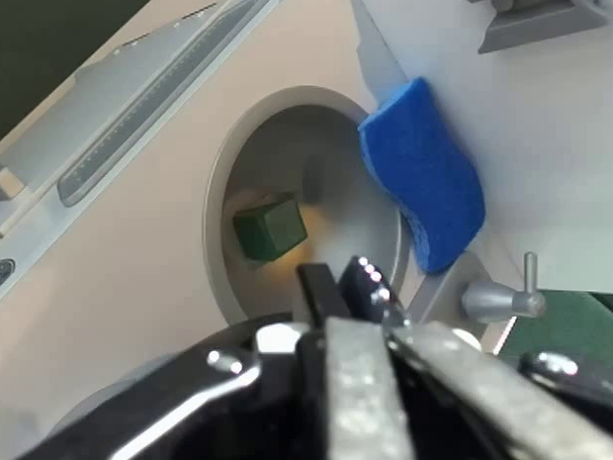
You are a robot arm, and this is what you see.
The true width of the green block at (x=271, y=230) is 0.041 metres.
